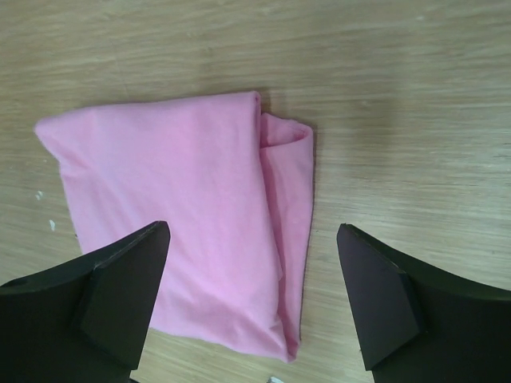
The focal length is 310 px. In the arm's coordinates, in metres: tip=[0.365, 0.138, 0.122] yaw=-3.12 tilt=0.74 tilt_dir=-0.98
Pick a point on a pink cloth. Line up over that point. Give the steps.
Pink cloth: pixel (211, 167)
Where the gripper would land: (313, 181)
Gap right in the image ~ -0.076 m
Gap up in the image ~ 0.009 m
Image right, in the arm's axes = (cos(yaw), sin(yaw)) = (cos(-3.12), sin(-3.12)) = (-1.000, -0.022)
Image up, in the arm's axes = (-sin(yaw), cos(yaw)) = (0.022, -1.000)
Move = gap right * image right + gap up * image up = -0.076 * (-1.000, -0.022) + 0.009 * (0.022, -1.000) = (0.076, -0.007) m
New position = tip + move = (0.365, 0.138) + (0.076, -0.007) = (0.441, 0.131) m
Length of the move = sqrt(0.076**2 + (-0.007)**2) = 0.076 m
Lined up to begin with (within 0.02 m)? 0.076 >= 0.02, so no
